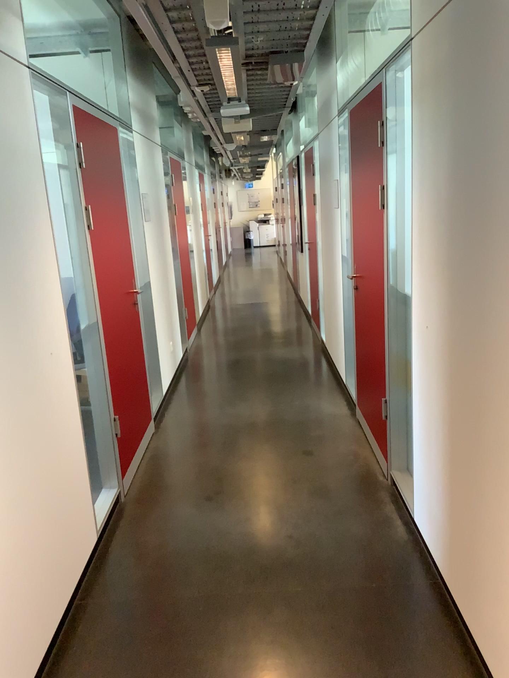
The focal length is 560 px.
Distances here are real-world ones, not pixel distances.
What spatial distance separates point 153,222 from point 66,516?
280 centimetres

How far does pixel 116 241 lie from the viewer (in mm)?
3447

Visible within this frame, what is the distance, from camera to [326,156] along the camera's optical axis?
14.7 ft

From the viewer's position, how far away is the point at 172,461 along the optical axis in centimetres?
360

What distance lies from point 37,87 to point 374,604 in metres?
2.64

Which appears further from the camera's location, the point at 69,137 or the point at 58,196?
the point at 69,137

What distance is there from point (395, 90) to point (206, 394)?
9.90ft

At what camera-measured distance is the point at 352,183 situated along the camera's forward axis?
3596 millimetres

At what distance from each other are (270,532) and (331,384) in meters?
2.29

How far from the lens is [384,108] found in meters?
2.71

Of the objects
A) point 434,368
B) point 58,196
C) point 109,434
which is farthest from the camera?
point 109,434

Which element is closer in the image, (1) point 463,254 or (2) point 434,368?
(1) point 463,254

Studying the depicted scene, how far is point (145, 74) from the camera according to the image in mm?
4422

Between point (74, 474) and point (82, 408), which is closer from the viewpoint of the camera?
point (74, 474)

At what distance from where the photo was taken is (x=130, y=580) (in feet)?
8.09

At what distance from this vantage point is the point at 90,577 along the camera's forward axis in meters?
2.50

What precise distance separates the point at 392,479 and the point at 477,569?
1275mm

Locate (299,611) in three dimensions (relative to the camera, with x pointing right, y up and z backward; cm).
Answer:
(18, -110, -221)

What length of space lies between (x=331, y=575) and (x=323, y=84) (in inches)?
138

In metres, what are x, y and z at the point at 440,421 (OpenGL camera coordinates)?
(0.71, -0.34, -2.13)

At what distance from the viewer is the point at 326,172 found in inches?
179

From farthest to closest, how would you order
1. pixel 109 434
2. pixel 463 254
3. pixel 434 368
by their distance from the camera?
pixel 109 434
pixel 434 368
pixel 463 254

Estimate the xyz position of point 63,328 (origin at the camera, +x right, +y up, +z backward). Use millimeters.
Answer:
(-808, 13, -2404)
